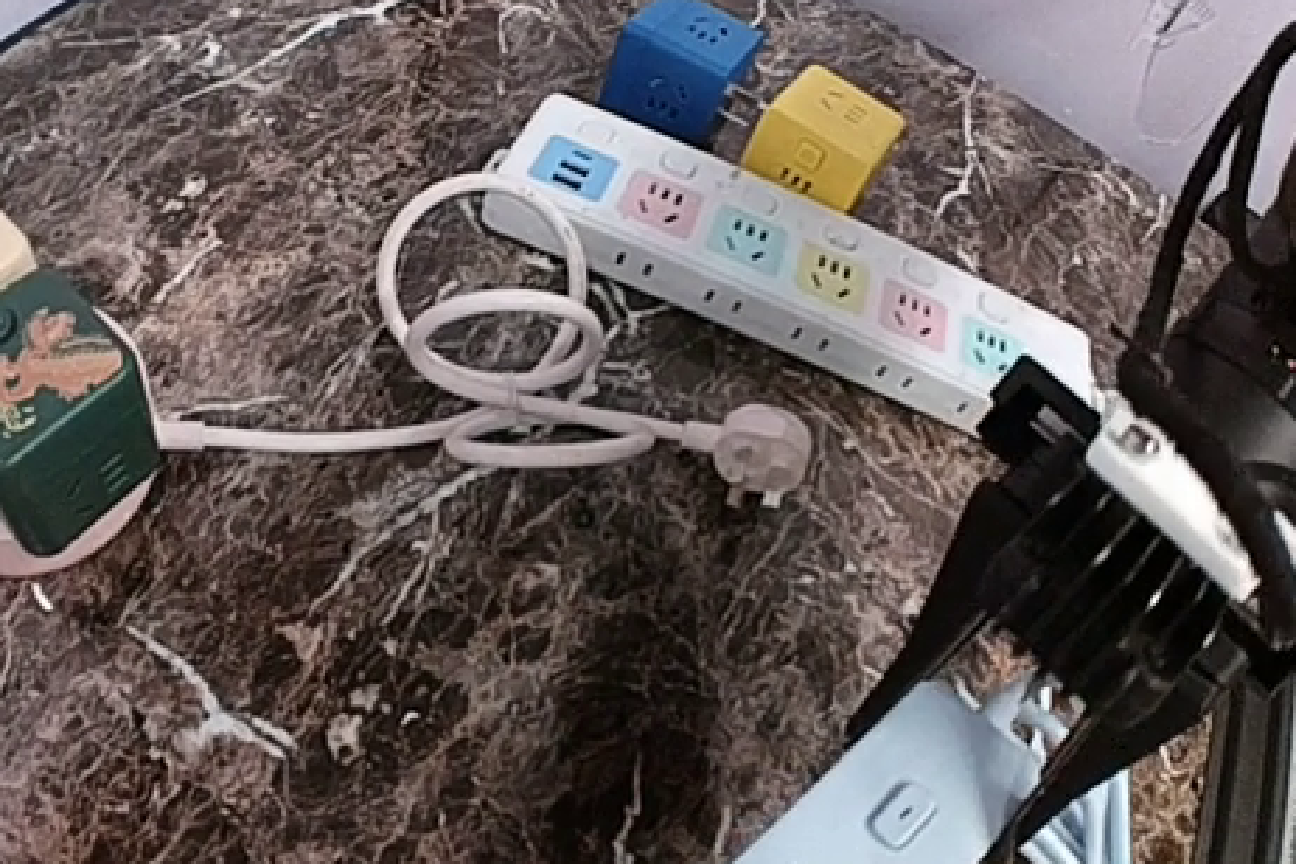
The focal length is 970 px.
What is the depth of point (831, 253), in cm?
43.3
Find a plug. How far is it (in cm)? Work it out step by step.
Location: (767, 441)
Edge pixels: (714, 451), (809, 458)
Span in the image = sqrt((809 - 714)^2 + (458 - 451)^2) = 95 px
Real span ≈ 3.7 cm
Depth = focal length * real span / span in the image = 970 * 3.7 / 95 = 37.8 cm
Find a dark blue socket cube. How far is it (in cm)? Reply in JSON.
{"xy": [685, 49], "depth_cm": 43.9}
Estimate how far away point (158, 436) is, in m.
0.303
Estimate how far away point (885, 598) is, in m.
0.380
